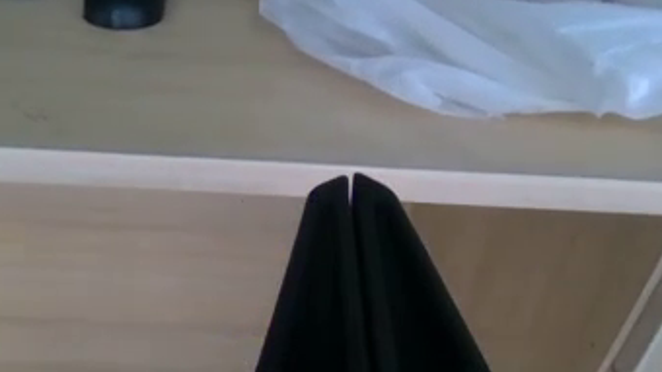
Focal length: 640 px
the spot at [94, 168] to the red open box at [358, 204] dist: No red open box in this image
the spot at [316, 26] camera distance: 366 millimetres
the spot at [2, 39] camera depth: 359 millimetres
